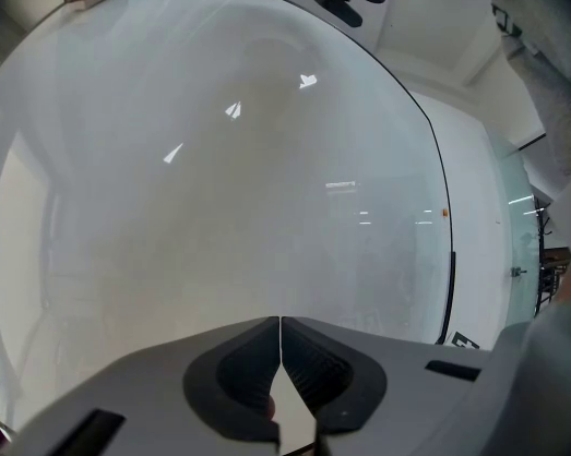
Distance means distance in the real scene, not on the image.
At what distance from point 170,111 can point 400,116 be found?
17.69 inches

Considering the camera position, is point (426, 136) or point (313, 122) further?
point (426, 136)

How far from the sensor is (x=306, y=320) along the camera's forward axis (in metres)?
0.091

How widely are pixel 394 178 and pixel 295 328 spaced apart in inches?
10.91

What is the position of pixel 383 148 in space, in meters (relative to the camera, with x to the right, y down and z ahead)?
(0.161, -0.132, 0.236)

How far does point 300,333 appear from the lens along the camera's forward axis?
0.079 meters

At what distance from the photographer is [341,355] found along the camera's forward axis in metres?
0.055

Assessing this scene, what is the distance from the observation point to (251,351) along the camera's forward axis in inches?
2.75

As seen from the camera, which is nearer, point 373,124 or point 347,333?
point 347,333

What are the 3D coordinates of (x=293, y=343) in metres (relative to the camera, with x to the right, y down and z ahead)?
(0.005, 0.069, 0.086)

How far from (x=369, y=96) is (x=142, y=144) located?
0.354 metres

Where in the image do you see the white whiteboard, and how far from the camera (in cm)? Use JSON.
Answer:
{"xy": [211, 187], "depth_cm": 12.2}

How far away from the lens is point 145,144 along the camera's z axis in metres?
0.097

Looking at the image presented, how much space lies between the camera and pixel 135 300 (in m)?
0.090

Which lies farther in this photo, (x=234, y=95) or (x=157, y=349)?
(x=234, y=95)

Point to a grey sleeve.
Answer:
(570, 394)

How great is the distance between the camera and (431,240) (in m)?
0.317

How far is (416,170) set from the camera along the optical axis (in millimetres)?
301

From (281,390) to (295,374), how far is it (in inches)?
4.17
